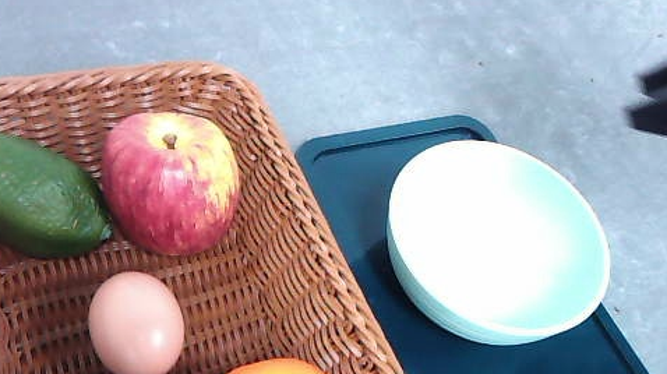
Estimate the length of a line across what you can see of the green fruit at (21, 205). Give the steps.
Physical span ≈ 5.2 cm
Opposite edges: (4, 244), (47, 150)
Apparent span = sqrt((47 - 4)^2 + (244 - 150)^2) = 103 px
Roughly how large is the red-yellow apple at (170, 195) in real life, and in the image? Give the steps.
Physical span ≈ 7.5 cm
Opposite edges: (170, 113), (170, 253)
Apparent span = 253 - 113 = 140 px
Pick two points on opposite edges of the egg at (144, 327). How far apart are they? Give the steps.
Physical span ≈ 4.3 cm
Opposite edges: (90, 327), (183, 327)
Apparent span = 183 - 90 = 93 px
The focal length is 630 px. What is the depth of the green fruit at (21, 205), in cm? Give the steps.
Depth = focal length * physical span / apparent span = 630 * 5.2 / 103 = 31.8 cm
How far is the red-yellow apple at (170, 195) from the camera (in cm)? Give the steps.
Depth = focal length * physical span / apparent span = 630 * 7.5 / 140 = 33.8 cm
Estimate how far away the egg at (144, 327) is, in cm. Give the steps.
Depth = focal length * physical span / apparent span = 630 * 4.3 / 93 = 29.1 cm
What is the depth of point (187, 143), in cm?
32.7
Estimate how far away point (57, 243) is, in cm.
32.4
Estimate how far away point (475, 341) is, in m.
0.366
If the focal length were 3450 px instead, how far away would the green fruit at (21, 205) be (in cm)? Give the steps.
Depth = focal length * physical span / apparent span = 3450 * 5.2 / 103 = 174.2 cm
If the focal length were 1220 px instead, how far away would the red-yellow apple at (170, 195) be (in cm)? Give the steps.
Depth = focal length * physical span / apparent span = 1220 * 7.5 / 140 = 65.4 cm
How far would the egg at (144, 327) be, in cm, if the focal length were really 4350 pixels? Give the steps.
Depth = focal length * physical span / apparent span = 4350 * 4.3 / 93 = 201.1 cm
